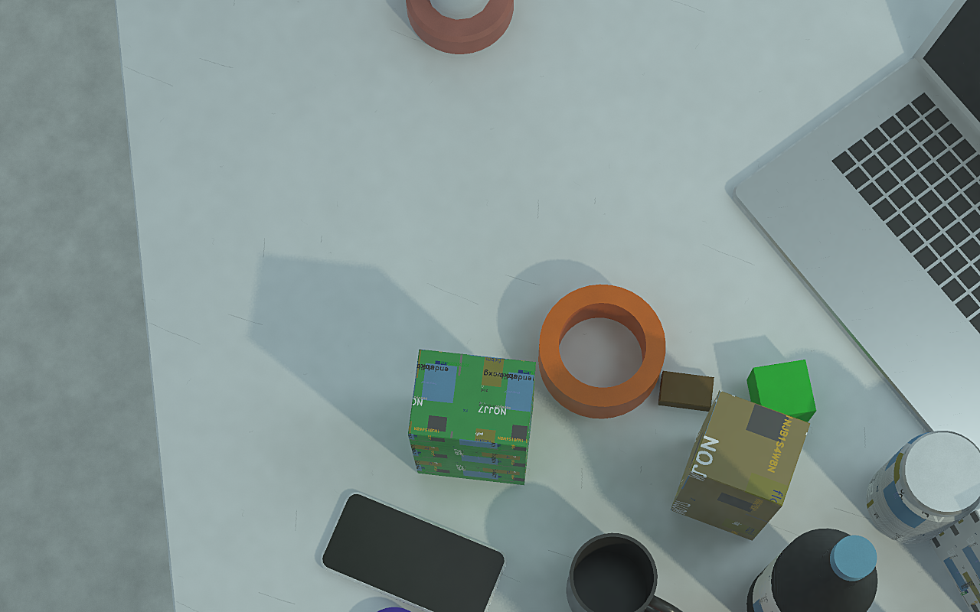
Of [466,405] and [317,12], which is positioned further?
[317,12]

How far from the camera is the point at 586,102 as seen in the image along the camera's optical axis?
169.1 cm

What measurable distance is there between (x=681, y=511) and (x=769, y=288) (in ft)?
0.73

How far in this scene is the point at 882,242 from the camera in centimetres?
163.8

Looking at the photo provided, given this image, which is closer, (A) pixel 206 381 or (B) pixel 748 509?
(B) pixel 748 509

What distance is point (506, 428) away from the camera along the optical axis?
1436 millimetres

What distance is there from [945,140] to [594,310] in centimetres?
36.4

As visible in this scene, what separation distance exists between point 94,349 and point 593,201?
3.741 ft

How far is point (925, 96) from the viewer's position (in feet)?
5.50

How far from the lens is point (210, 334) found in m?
1.63

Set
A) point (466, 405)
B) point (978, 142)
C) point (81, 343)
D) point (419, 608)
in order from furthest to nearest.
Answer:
point (81, 343) > point (978, 142) > point (419, 608) > point (466, 405)

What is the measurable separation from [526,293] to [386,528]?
247 mm

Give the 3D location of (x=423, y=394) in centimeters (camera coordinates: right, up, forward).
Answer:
(-5.3, -7.0, 144.4)

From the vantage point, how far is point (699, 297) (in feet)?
5.37

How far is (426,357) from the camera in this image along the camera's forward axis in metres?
1.45

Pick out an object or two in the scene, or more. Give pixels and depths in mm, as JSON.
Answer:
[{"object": "bottle", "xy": [818, 575], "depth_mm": 1333}]

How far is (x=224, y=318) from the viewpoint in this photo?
163.6 centimetres

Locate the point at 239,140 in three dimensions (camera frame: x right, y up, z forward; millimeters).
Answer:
(-232, 153, 1683)
